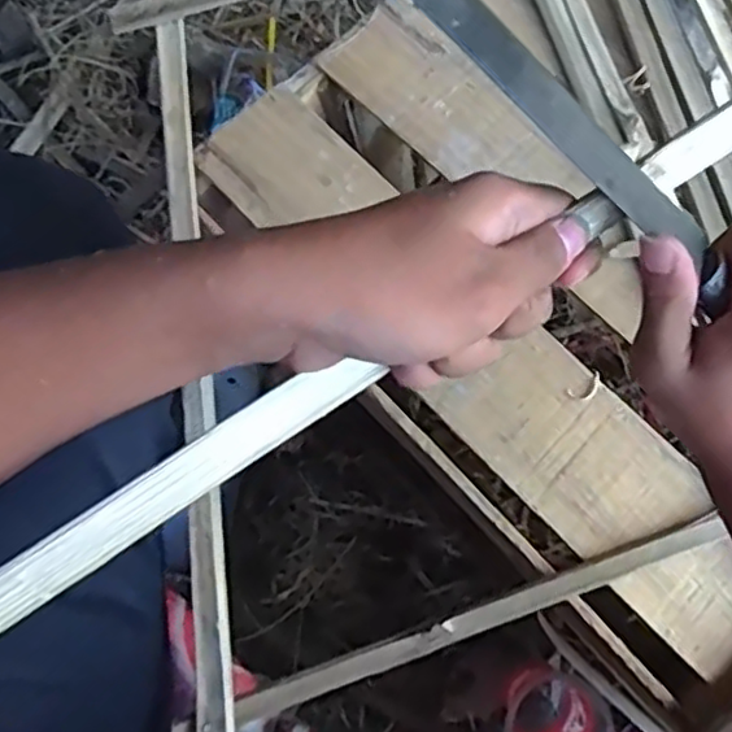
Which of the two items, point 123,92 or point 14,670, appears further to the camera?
point 123,92

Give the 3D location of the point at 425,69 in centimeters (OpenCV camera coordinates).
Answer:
(4.5, -22.7, 56.1)

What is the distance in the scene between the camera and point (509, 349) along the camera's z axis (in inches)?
19.80

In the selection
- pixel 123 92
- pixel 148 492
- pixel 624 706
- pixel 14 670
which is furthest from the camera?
pixel 123 92

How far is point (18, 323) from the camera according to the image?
0.288m

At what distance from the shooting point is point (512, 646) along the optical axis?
2.594 ft

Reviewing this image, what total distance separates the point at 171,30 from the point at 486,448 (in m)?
0.388

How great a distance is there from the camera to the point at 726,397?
0.301 meters

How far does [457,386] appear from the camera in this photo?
19.98 inches

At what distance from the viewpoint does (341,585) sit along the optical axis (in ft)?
2.616

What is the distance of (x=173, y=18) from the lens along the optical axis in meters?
0.577

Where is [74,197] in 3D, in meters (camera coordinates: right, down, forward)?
(-0.160, -0.096, 0.440)

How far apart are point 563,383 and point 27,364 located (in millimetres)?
331

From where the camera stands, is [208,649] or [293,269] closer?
[293,269]

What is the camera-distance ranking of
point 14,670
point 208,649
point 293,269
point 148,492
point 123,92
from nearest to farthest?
point 293,269 < point 148,492 < point 14,670 < point 208,649 < point 123,92

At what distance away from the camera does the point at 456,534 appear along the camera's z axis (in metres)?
0.803

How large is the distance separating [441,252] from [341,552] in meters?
0.541

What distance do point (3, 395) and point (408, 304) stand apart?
14.8 cm

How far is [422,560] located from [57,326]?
22.91 inches

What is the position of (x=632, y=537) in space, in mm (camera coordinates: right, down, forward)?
(164, 103, 479)

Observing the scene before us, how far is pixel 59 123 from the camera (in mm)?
910

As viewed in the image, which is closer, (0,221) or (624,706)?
(0,221)

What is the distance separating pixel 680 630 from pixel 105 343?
14.56 inches
